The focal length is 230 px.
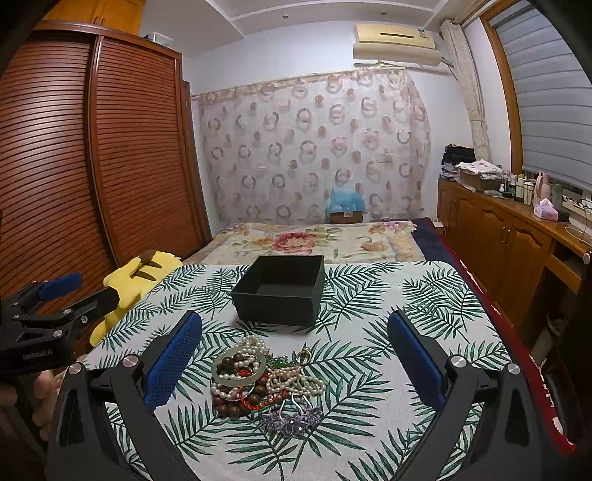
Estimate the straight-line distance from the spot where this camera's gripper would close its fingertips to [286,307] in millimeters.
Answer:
196

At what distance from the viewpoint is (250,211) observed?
238.5 cm

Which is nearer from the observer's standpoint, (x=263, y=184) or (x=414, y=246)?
(x=414, y=246)

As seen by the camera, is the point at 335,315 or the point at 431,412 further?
the point at 335,315

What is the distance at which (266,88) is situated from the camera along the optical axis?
1837 mm

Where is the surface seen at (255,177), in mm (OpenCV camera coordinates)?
(-406, -743, 2229)

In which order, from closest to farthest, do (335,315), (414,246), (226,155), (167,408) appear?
(167,408) → (335,315) → (414,246) → (226,155)

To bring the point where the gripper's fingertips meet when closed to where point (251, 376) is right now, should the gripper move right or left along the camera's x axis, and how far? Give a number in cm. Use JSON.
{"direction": "left", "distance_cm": 5.1}

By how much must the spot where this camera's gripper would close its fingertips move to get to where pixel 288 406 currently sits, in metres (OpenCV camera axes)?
(-0.009, 0.137, 0.080)

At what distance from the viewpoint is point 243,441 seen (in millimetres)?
170

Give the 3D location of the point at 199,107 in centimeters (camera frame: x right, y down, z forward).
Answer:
(-104.7, -155.9, 198.4)

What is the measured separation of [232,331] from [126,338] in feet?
0.721

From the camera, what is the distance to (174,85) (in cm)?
103.8

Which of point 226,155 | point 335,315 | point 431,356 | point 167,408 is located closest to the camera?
point 431,356

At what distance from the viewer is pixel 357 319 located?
32.7 cm

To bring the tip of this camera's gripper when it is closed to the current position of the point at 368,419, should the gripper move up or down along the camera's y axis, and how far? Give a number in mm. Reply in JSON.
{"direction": "down", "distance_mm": 140}

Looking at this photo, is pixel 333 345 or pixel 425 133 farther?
pixel 425 133

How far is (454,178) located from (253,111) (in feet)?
6.659

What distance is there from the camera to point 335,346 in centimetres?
28.6

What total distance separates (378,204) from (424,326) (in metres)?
2.014

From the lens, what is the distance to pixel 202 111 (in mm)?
2004

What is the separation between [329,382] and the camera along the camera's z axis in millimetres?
235

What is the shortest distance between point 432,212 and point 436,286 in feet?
6.848

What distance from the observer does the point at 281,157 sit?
2110 mm

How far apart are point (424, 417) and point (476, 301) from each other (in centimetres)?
24.0

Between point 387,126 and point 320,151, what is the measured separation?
27.72 inches

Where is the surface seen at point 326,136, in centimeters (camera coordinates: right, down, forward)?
(30.1, -108.0, 197.0)
